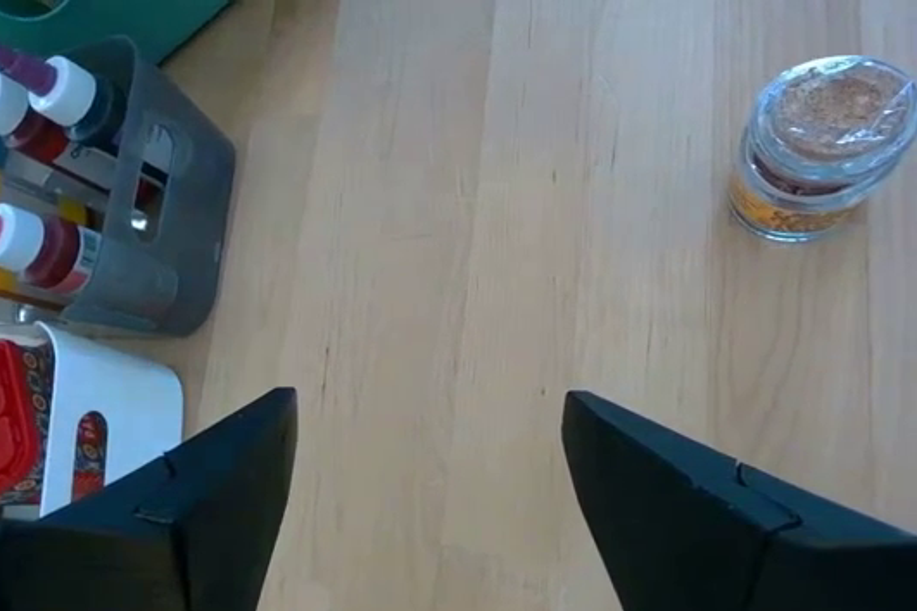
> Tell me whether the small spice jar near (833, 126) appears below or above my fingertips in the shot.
above
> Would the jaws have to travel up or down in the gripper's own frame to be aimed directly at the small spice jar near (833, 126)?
up
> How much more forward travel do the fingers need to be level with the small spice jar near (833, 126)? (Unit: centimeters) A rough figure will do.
approx. 7 centimeters
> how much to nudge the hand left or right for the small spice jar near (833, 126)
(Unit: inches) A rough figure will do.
5 inches right
